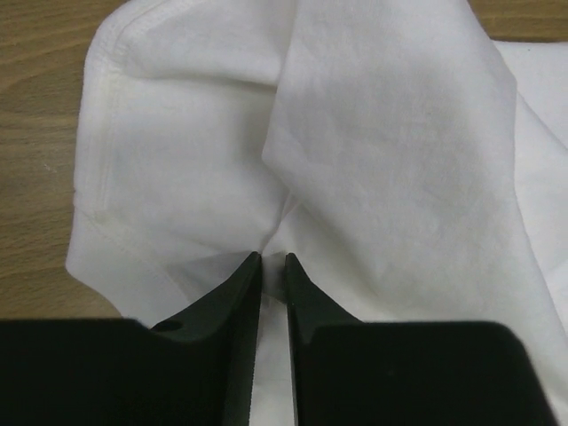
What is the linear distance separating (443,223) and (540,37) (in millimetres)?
124

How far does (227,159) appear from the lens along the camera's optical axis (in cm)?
14.6

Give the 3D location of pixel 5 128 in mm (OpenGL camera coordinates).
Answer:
(-104, 33, -128)

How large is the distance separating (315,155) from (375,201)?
2.6 cm

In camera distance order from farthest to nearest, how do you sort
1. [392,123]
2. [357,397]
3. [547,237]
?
1. [547,237]
2. [392,123]
3. [357,397]

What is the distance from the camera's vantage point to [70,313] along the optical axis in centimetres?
14.3

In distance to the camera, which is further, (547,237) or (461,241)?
(547,237)

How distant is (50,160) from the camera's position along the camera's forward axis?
0.436ft

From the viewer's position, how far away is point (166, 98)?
0.450 ft

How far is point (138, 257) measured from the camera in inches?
5.67

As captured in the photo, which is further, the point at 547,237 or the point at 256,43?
the point at 547,237

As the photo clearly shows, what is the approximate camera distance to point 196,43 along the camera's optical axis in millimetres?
129

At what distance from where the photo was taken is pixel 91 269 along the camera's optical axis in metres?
0.140

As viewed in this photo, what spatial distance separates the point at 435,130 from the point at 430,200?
2.3 cm

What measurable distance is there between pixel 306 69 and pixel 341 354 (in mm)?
105

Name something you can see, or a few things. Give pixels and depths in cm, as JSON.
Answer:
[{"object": "white t-shirt", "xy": [382, 132], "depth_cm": 11.3}]

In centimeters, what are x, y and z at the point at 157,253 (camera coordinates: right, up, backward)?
(-5.4, -1.5, -14.6)

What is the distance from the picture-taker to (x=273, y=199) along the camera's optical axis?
5.94 inches
